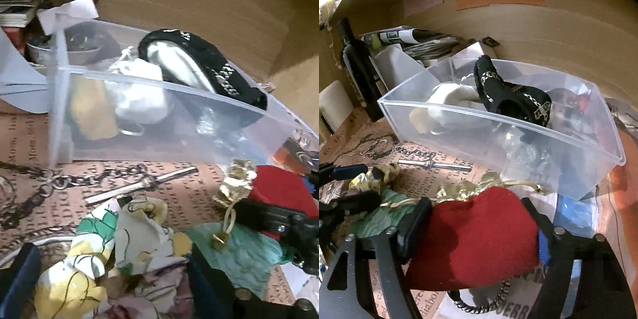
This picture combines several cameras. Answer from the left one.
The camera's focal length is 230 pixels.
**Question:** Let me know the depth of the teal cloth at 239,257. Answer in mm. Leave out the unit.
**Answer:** 125

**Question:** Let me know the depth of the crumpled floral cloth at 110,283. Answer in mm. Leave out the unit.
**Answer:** 94

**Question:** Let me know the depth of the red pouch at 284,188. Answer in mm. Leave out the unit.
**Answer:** 170

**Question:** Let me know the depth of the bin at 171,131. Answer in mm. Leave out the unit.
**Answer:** 175

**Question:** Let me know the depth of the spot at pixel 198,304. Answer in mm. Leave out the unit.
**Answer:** 86

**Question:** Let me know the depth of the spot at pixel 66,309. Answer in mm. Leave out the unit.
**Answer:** 78

